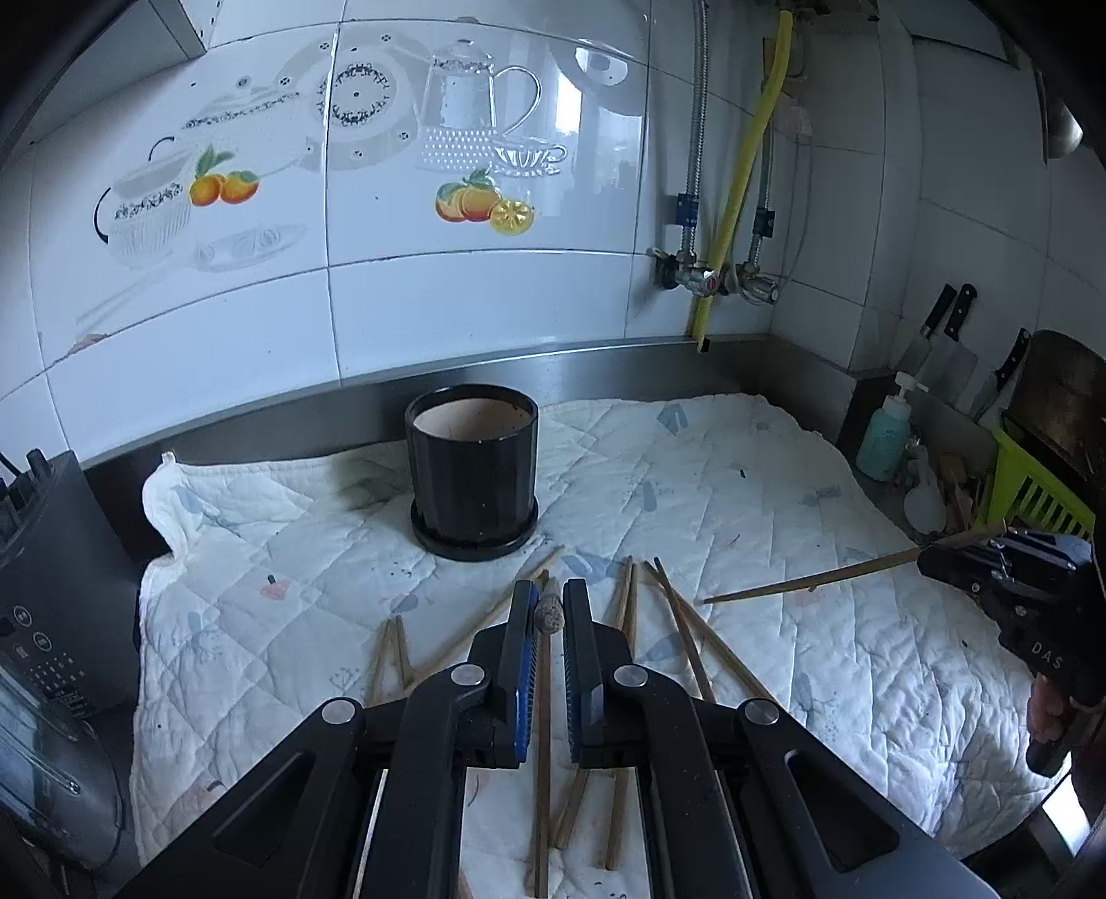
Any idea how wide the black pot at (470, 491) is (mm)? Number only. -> 96
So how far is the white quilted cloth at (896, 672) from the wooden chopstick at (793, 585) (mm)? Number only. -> 130
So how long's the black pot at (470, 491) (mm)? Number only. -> 153
